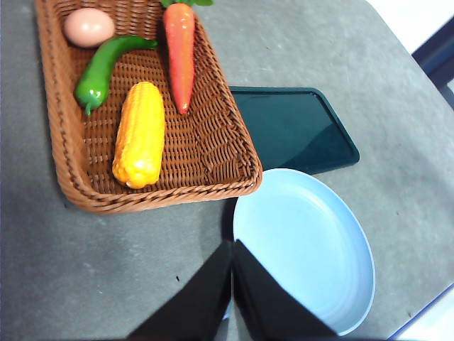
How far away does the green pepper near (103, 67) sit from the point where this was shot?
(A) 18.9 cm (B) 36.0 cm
B
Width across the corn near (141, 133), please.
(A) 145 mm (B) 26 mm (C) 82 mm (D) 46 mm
D
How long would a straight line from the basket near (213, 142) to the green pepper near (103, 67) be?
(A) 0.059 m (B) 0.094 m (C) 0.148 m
C
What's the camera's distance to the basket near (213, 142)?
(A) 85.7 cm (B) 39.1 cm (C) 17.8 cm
B
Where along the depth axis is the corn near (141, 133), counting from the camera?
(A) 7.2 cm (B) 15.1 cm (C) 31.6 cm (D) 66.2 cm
C
